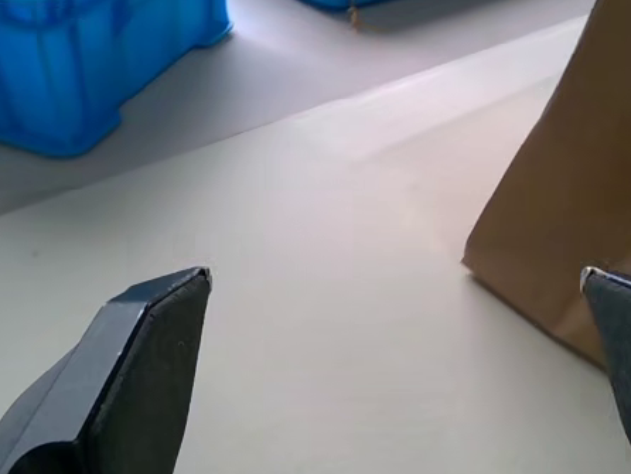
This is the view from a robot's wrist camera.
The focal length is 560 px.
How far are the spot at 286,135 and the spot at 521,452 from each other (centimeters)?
21.1
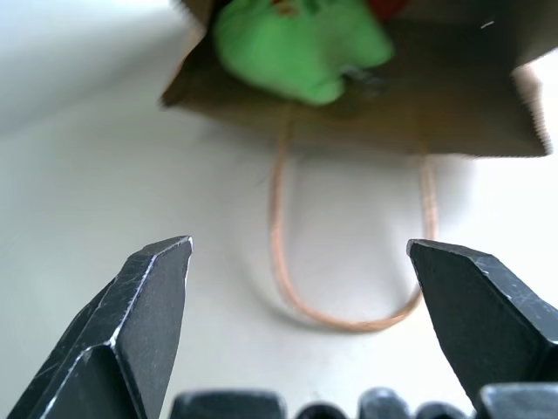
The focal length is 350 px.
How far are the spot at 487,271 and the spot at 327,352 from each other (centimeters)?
8.9
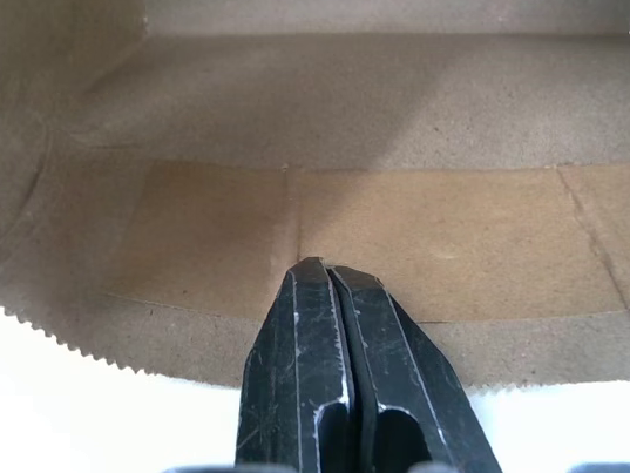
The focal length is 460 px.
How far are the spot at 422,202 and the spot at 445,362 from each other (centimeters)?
6.2
